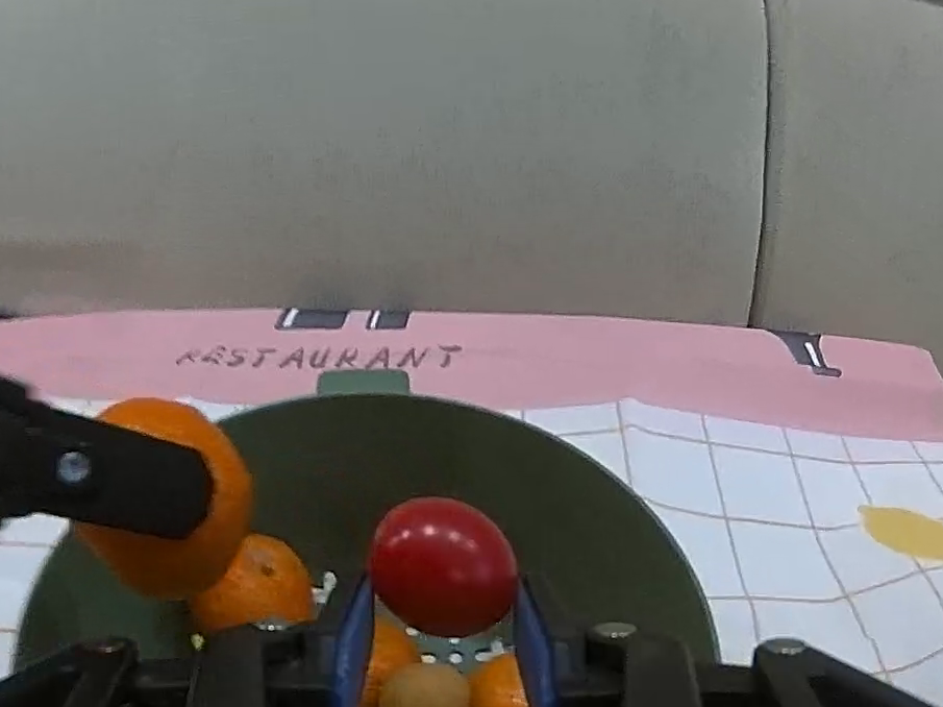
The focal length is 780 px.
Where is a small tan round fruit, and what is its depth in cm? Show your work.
Position in the image: (426, 697)
Edges: (379, 702), (469, 702)
Apparent span = 469 - 379 = 90 px
Real span ≈ 2.7 cm
Depth = focal length × real span / apparent span = 780 × 2.7 / 90 = 23.4 cm
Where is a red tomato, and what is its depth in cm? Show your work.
Position in the image: (444, 564)
Edges: (370, 552), (517, 581)
Apparent span = √((517 - 370)² + (581 - 552)²) = 150 px
Real span ≈ 2.7 cm
Depth = focal length × real span / apparent span = 780 × 2.7 / 150 = 14.0 cm
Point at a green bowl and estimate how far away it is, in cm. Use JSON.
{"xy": [328, 461], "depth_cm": 27.6}
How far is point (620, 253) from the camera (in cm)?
48.4
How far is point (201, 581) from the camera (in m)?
0.161
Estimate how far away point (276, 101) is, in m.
0.475
